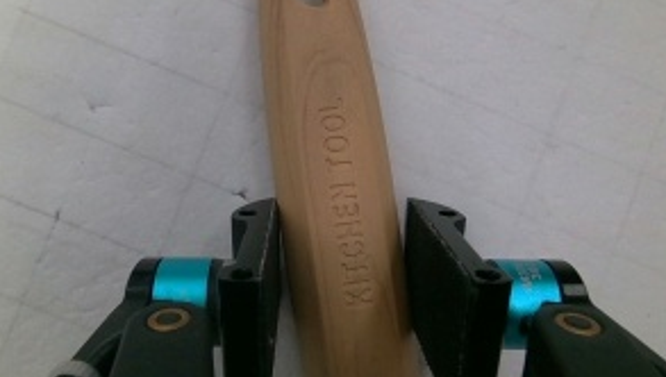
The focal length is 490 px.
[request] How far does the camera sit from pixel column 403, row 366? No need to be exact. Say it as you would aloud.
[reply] Eight centimetres.
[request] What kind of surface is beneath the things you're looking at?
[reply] It's a pale, whitish surface with faint lines crossing it.
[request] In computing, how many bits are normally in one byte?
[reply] Eight bits.
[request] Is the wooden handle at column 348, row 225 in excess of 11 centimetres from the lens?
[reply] No.
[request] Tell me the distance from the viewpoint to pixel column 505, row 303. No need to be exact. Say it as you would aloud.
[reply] Seven centimetres.
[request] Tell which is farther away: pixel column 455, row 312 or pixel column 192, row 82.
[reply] Pixel column 192, row 82.
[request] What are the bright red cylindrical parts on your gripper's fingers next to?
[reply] They're turquoise blue, not red, and next to the black jaws.
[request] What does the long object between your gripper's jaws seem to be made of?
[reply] Wood, it seems.
